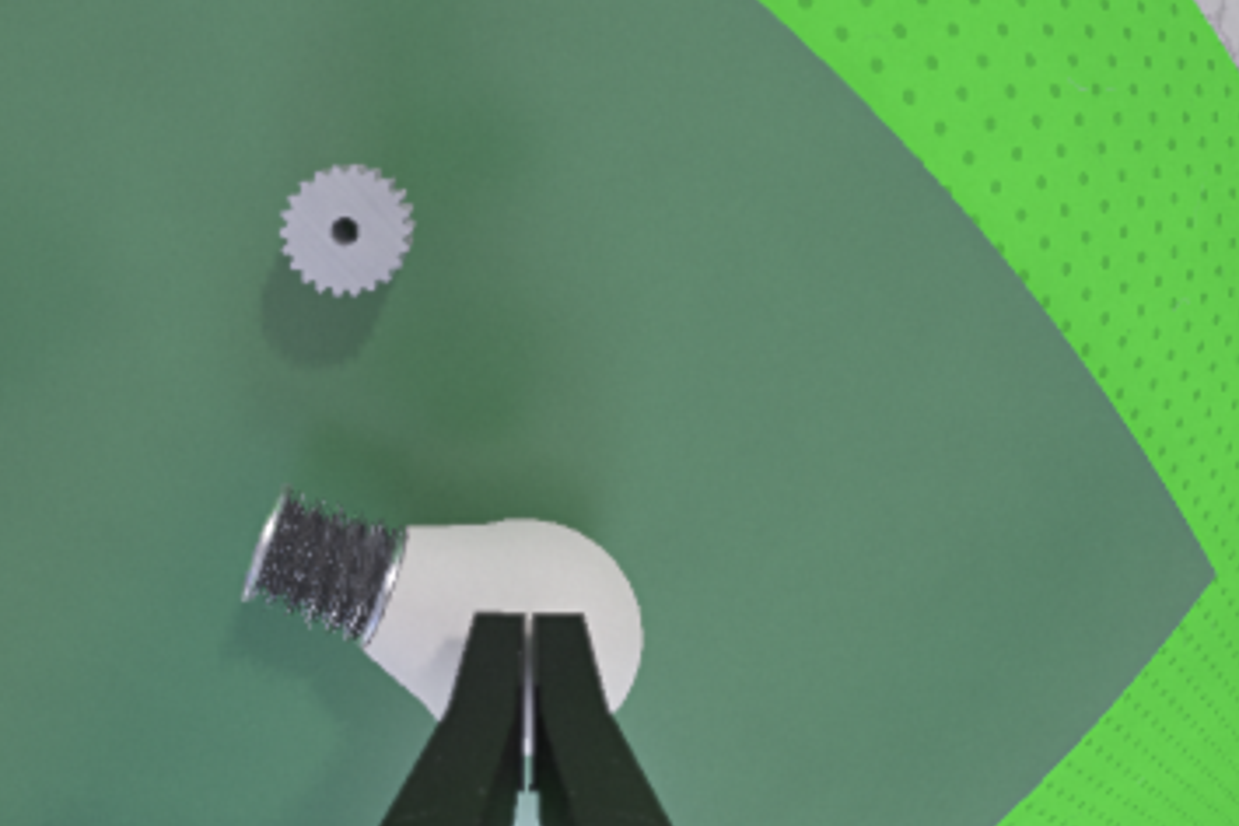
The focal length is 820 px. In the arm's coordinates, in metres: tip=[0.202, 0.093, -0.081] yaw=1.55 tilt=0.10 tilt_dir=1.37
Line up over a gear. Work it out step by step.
Gear: pixel (372, 218)
Spot straight below the gripper: (525, 644)
Offset right in the picture ≈ -0.024 m
Offset up in the picture ≈ 0.071 m
Picture right, in the arm's axes = (cos(yaw), sin(yaw)) = (cos(1.55), sin(1.55)) = (0.021, 1.000)
Picture up, in the arm's axes = (-sin(yaw), cos(yaw)) = (-1.000, 0.021)
Move = offset right × picture right + offset up × picture up = -0.024 × (0.021, 1.000) + 0.071 × (-1.000, 0.021) = (-0.072, -0.023) m
Target = tip + move = (0.202, 0.093) + (-0.072, -0.023) = (0.130, 0.070) m
Length of the move = √((-0.072)² + (-0.023)²) = 0.076 m
Lined up to begin with (within 0.02 m)? 0.076 ≥ 0.02, so no
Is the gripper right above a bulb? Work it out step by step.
Bulb: pixel (439, 589)
Spot straight below the gripper: (525, 644)
Offset right in the picture ≈ -0.014 m
Offset up in the picture ≈ 0.007 m
Picture right, in the arm's axes = (cos(yaw), sin(yaw)) = (cos(1.55), sin(1.55)) = (0.021, 1.000)
Picture up, in the arm's axes = (-sin(yaw), cos(yaw)) = (-1.000, 0.021)
Move = offset right × picture right + offset up × picture up = -0.014 × (0.021, 1.000) + 0.007 × (-1.000, 0.021) = (-0.007, -0.014) m
Target = tip + move = (0.202, 0.093) + (-0.007, -0.014) = (0.195, 0.079) m
Length of the move = √((-0.007)² + (-0.014)²) = 0.016 m
Lined up (within 0.02 m)? 0.016 < 0.02, so yes
